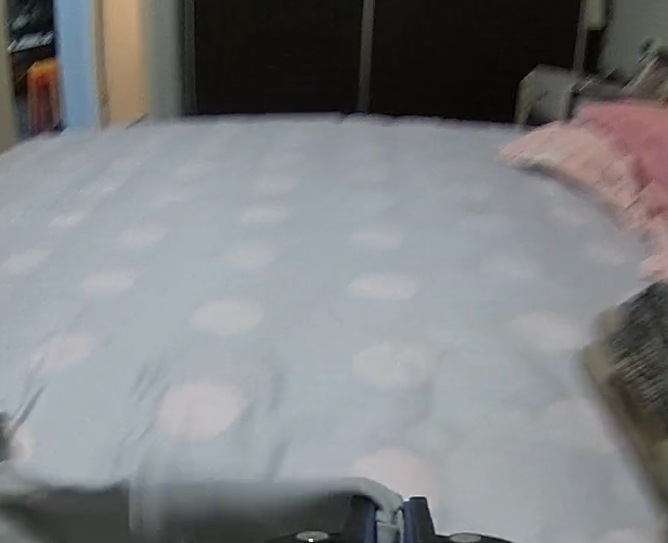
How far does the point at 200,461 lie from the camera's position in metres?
0.402

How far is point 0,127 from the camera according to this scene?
2287 millimetres

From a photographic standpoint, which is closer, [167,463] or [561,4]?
[167,463]

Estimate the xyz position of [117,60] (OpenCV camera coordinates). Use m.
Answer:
(-1.521, -1.521, 3.612)

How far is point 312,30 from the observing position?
229.6 centimetres

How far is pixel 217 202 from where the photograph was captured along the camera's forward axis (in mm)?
909

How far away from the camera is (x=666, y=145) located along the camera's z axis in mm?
857

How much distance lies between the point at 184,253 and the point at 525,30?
6.852 feet

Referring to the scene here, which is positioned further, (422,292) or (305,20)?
(305,20)

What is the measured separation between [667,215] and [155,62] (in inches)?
86.78

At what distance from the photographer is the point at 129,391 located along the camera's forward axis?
0.477 metres

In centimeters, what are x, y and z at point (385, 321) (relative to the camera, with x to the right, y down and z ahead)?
(5.3, 5.1, 58.6)

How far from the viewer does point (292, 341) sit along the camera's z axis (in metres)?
0.551

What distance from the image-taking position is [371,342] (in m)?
0.553

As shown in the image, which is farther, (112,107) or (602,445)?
(112,107)

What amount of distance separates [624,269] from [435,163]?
19.81 inches

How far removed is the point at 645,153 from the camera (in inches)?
35.58

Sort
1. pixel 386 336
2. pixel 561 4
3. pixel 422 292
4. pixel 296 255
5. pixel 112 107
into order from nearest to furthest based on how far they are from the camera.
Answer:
pixel 386 336 < pixel 422 292 < pixel 296 255 < pixel 561 4 < pixel 112 107

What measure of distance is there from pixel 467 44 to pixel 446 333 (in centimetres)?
206.4

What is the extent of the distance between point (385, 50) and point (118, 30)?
222.8cm

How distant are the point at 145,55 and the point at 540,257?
85.11 inches

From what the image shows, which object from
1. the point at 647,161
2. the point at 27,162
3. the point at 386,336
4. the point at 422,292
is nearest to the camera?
the point at 386,336

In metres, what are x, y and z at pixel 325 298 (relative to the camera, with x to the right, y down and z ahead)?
(-0.009, 0.029, 0.628)
